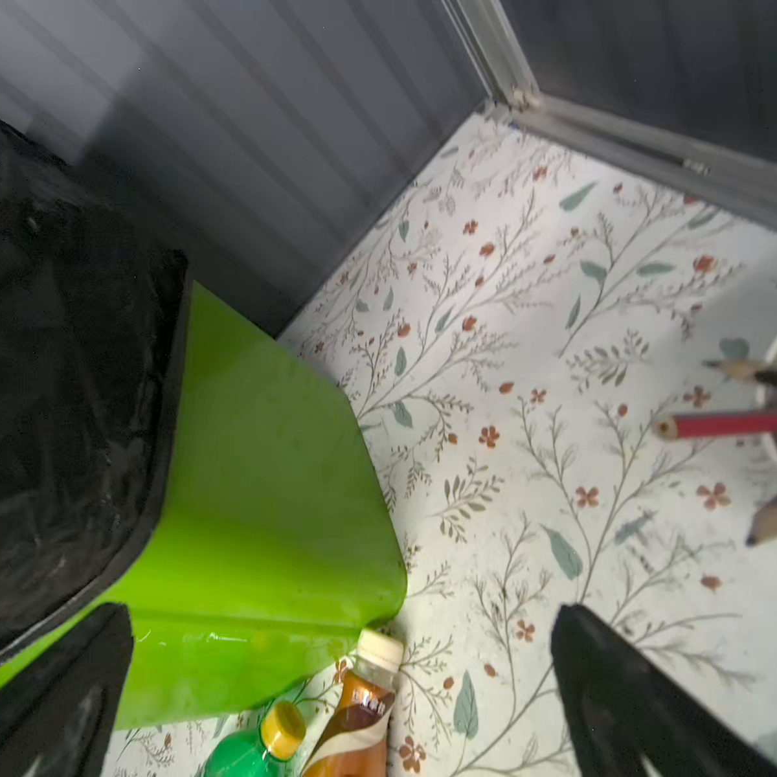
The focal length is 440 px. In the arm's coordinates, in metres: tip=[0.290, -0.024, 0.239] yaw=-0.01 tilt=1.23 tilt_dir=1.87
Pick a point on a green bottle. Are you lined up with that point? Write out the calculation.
Green bottle: pixel (254, 751)
Going straight down, the gripper lands at: (615, 684)
Offset right in the picture ~ -0.244 m
Offset up in the picture ~ -0.028 m
Picture right, in the arm's axes = (cos(yaw), sin(yaw)) = (cos(-0.01), sin(-0.01)) = (1.000, -0.010)
Picture up, in the arm's axes = (-sin(yaw), cos(yaw)) = (0.010, 1.000)
Move = offset right * picture right + offset up * picture up = -0.244 * (1.000, -0.010) + (-0.028) * (0.010, 1.000) = (-0.244, -0.026) m
Target = tip + move = (0.290, -0.024) + (-0.244, -0.026) = (0.046, -0.050) m
Distance to move = sqrt((-0.244)**2 + (-0.026)**2) = 0.245 m
Lined up (within 0.02 m)? 0.245 >= 0.02, so no
